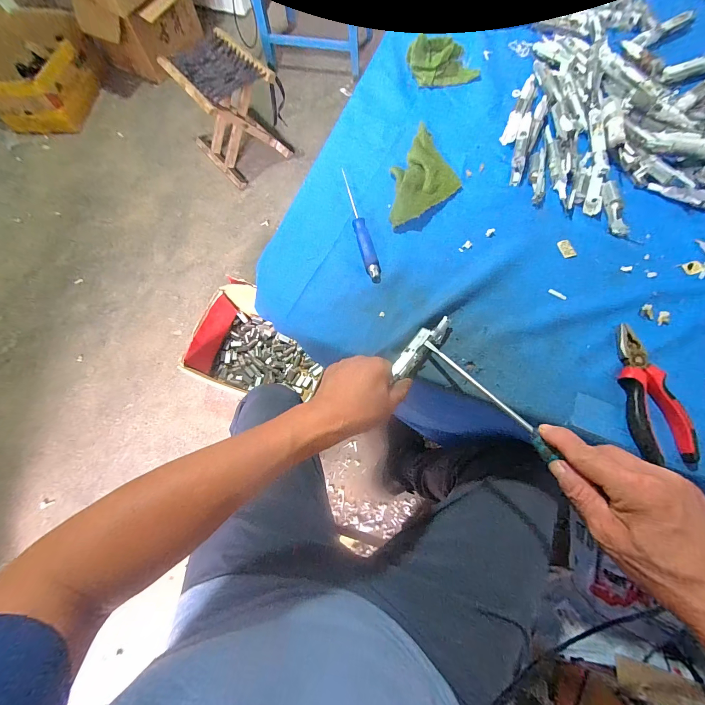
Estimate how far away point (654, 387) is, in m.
0.358
